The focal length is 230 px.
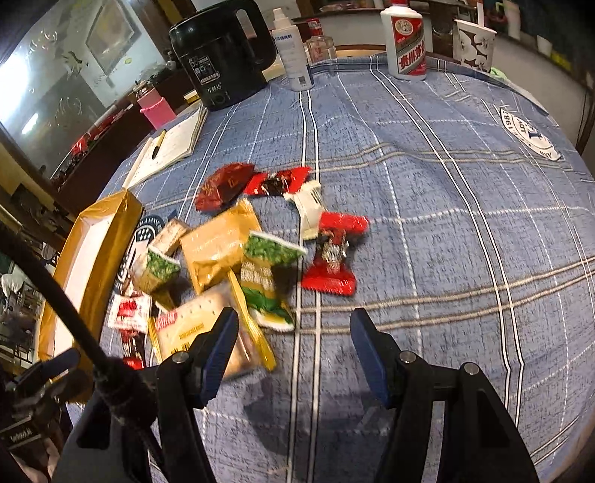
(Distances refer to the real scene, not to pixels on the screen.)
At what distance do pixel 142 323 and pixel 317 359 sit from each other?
164 millimetres

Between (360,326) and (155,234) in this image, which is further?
(155,234)

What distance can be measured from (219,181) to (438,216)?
200 mm

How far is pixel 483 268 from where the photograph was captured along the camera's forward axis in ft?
0.435

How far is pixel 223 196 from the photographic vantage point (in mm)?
209

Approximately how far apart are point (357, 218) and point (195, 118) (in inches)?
16.17

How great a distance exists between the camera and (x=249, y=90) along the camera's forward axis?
40.0 cm

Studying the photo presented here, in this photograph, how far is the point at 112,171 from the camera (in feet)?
3.329

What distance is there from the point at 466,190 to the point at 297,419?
0.766 ft

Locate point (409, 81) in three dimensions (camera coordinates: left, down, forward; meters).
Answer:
(-0.196, -0.282, 0.298)

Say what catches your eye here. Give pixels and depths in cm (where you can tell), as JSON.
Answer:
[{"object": "blue checked cloth", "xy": [447, 185], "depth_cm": 17.6}, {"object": "white liquor bottle", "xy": [407, 43]}, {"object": "paper cup", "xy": [473, 45]}, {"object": "spray bottle", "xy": [292, 54], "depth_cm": 29.8}]

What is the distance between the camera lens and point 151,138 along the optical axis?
44.5cm

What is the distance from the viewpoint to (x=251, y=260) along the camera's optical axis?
0.152 m

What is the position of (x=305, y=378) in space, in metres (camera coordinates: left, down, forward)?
(-0.005, 0.089, 0.132)

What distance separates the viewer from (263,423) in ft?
0.392

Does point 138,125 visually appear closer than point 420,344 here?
No

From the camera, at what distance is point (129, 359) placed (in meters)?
0.157

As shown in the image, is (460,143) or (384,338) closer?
(384,338)
